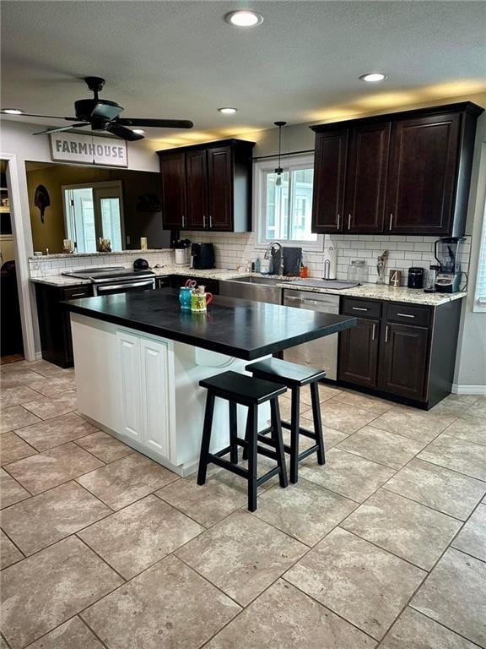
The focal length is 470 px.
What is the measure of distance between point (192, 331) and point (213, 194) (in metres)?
3.40

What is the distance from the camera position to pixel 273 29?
242 centimetres

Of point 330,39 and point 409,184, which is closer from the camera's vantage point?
point 330,39

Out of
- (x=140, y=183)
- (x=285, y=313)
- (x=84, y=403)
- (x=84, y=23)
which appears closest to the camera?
(x=84, y=23)

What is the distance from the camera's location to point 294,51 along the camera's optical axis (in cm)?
275

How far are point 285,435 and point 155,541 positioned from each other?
1.33 metres

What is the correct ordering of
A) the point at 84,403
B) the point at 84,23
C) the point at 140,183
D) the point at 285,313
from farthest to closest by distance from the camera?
1. the point at 140,183
2. the point at 84,403
3. the point at 285,313
4. the point at 84,23

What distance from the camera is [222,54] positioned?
2803mm

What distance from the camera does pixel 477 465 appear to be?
9.77 ft

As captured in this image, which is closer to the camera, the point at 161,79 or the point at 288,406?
the point at 161,79

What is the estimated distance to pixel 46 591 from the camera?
6.37 ft

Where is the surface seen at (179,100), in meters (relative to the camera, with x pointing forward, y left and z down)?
(3.90, 0.53, -1.87)

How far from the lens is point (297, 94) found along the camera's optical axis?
3.69 meters

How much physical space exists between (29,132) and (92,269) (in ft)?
5.14

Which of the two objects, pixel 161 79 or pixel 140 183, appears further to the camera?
pixel 140 183

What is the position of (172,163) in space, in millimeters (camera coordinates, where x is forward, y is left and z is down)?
(5879, 890, -2032)

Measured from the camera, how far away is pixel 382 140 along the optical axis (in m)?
3.93

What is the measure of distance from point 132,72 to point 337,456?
2916 millimetres

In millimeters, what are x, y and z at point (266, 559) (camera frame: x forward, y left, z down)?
(2137, -107, 1076)

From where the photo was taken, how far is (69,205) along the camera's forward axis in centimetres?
539

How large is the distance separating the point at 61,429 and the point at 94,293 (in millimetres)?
1788

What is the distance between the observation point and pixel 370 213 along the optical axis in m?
4.12

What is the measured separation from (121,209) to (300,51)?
11.7 feet
